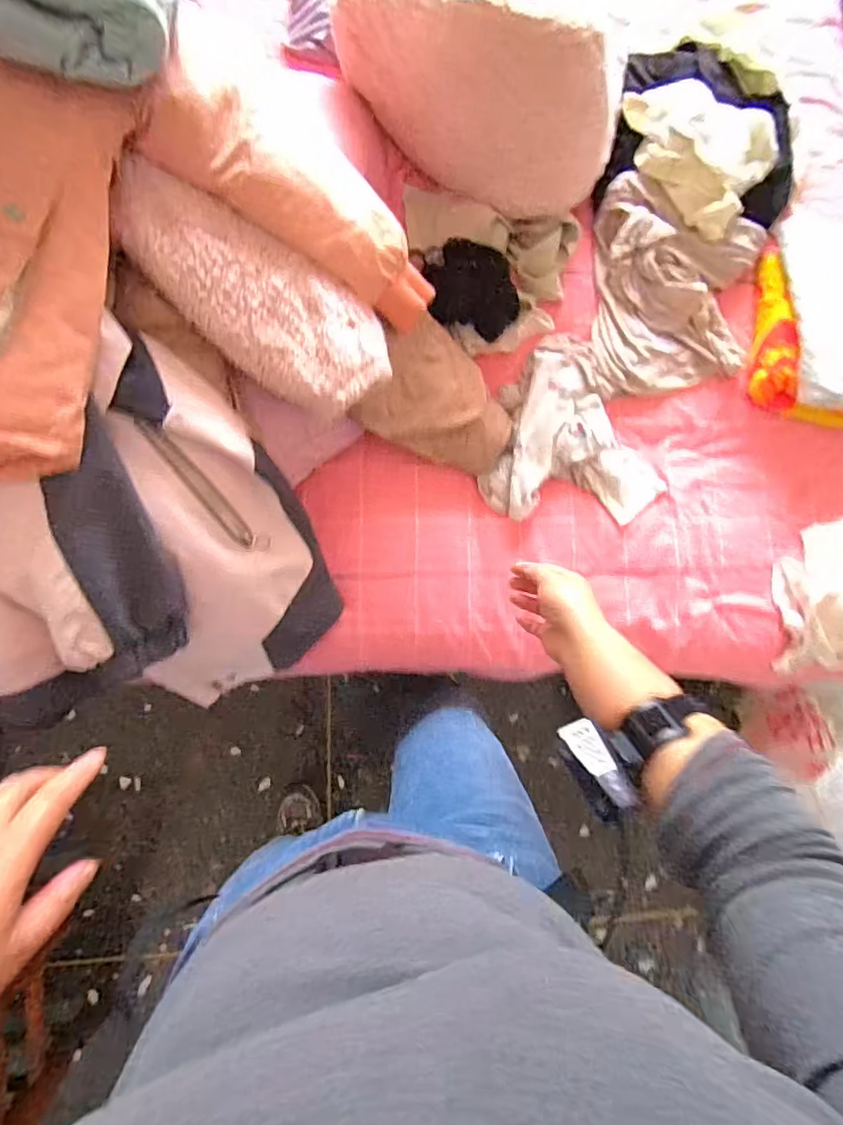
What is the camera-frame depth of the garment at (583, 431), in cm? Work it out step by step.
Edges: (548, 338), (624, 526)
Actual size parallel to the image plane ≈ 26.2 cm
Size in pixels = √((624 - 548)² + (526 - 338)²) = 203 px
Focal length ≈ 560 px
Distance = focal length × actual size / size in pixels = 560 × 26.2 / 203 = 72.3 cm
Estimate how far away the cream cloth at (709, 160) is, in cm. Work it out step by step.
Edges: (625, 95), (759, 182)
Actual size parallel to the image plane ≈ 21.1 cm
Size in pixels = √((759 - 625)² + (182 - 95)²) = 160 px
Distance = focal length × actual size / size in pixels = 560 × 21.1 / 160 = 73.8 cm
